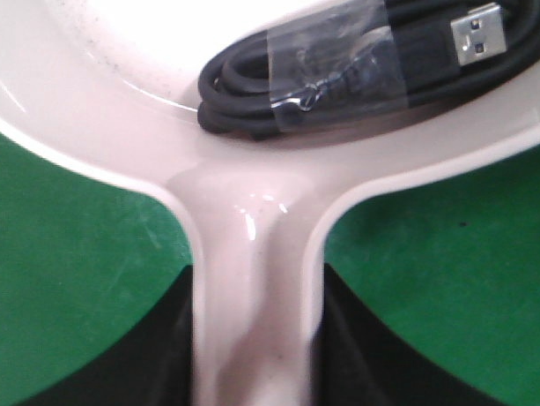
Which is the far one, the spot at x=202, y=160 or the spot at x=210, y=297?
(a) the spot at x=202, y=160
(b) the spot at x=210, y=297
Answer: a
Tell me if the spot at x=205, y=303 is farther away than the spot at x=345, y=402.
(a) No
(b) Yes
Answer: b
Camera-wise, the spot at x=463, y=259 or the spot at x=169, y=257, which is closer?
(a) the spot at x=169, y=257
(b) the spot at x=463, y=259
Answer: b
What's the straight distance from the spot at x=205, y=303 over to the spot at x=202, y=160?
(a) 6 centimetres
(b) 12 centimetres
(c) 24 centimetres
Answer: a
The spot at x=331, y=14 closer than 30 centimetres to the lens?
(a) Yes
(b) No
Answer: a
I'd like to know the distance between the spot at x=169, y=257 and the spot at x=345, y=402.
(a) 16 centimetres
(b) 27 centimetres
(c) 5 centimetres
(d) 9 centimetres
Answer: a
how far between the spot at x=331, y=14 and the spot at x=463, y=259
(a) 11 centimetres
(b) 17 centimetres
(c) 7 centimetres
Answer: a
